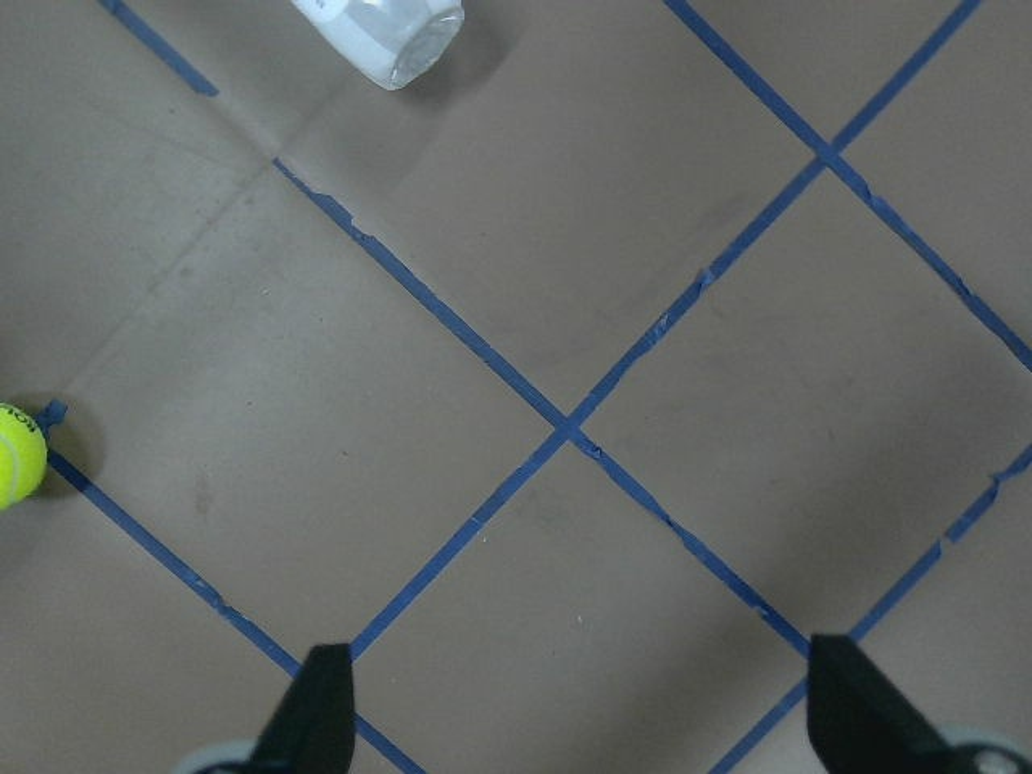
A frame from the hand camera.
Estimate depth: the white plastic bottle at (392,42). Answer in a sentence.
It's roughly 40.2 centimeters from the lens.

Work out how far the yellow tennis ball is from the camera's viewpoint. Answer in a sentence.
Its depth is about 43.7 centimeters.

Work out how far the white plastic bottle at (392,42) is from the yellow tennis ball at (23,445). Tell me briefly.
roughly 31.7 centimeters

